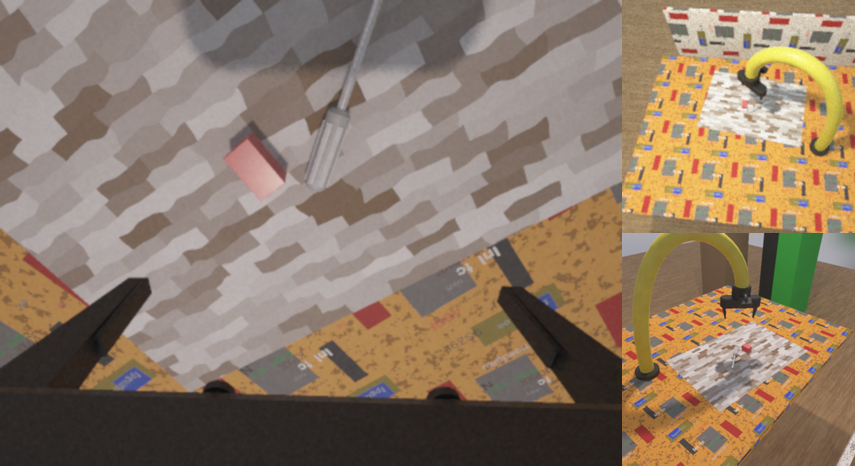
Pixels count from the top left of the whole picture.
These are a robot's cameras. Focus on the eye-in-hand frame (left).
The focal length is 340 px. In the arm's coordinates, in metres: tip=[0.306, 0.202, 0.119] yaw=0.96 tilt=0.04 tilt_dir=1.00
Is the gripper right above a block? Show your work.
Block: at (257, 167)
Where the gripper would land: (312, 160)
Offset right in the image: about -0.038 m
Offset up in the image: about -0.001 m
Image right, in the arm's axes = (cos(yaw), sin(yaw)) = (cos(0.96), sin(0.96)) = (0.574, 0.819)
Image up, in the arm's axes = (-sin(yaw), cos(yaw)) = (-0.819, 0.574)
Move = offset right * image right + offset up * image up = -0.038 * (0.574, 0.819) + (-0.001) * (-0.819, 0.574) = (-0.021, -0.032) m
New position = tip + move = (0.306, 0.202) + (-0.021, -0.032) = (0.285, 0.170) m
Length of the move = sqrt((-0.021)^2 + (-0.032)^2) = 0.038 m
Lined up (within 0.02 m)? 0.038 >= 0.02, so no
